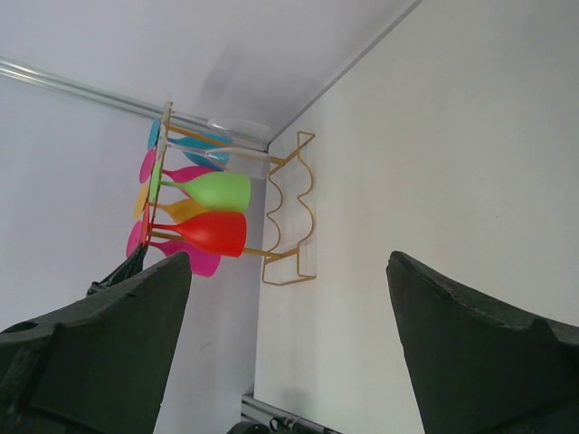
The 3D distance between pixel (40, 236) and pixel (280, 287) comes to 559 mm.
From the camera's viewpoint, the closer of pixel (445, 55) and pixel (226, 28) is pixel (445, 55).
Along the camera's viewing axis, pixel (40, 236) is 789 mm out.
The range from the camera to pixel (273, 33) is 719 mm.
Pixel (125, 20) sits 701 mm from the camera.
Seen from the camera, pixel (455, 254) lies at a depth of 457 mm.
